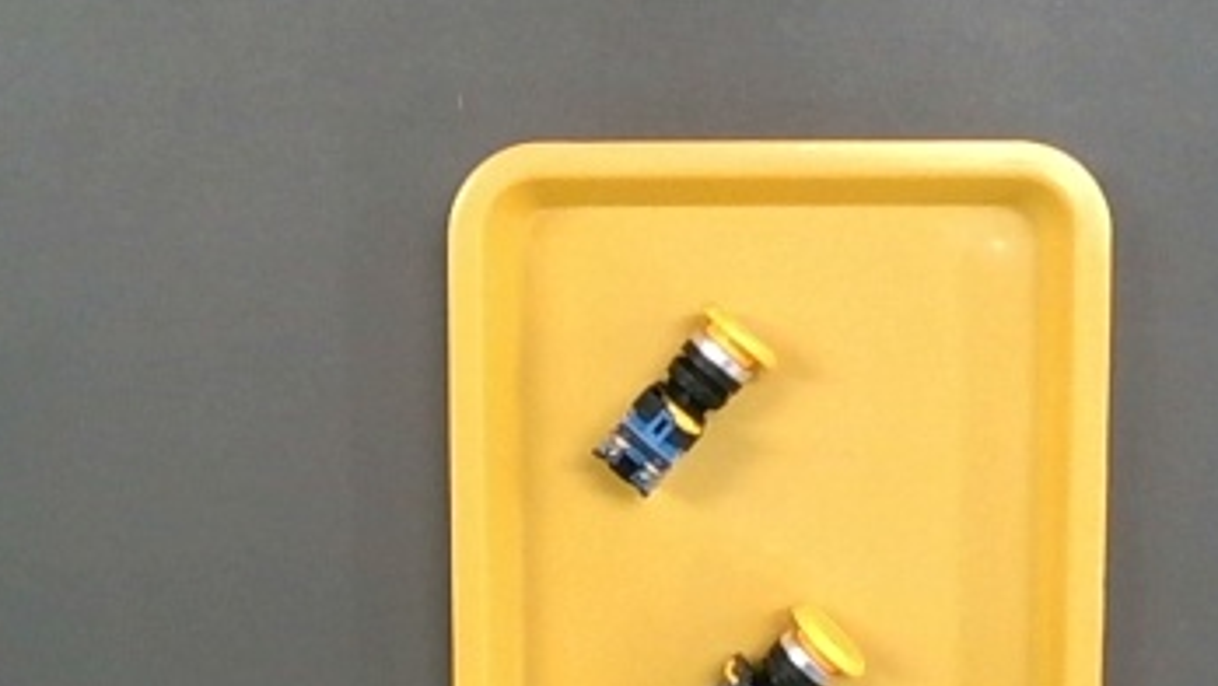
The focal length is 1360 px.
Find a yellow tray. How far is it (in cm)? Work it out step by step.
Pixel: (908, 481)
Edges: (453, 549), (1100, 549)
Size in pixels = 1100 - 453 = 647 px
Real size ≈ 26.7 cm
Distance = focal length · real size / size in pixels = 1360 · 26.7 / 647 = 56.1 cm
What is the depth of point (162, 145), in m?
0.582
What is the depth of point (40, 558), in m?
0.599
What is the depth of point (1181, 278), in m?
0.561
